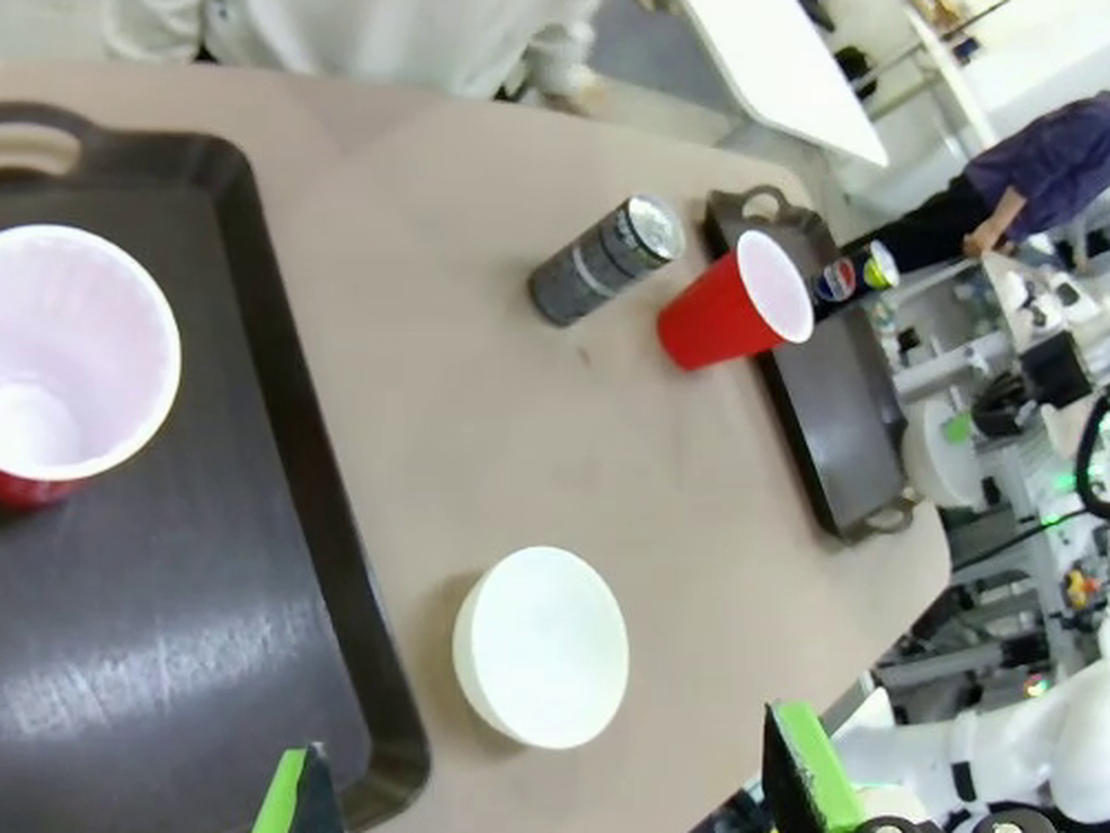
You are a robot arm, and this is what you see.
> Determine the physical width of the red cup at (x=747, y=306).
8.0 centimeters
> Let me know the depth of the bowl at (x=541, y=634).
Close to 43.7 centimeters.
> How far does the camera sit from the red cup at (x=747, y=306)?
Looks like 59.1 centimeters.
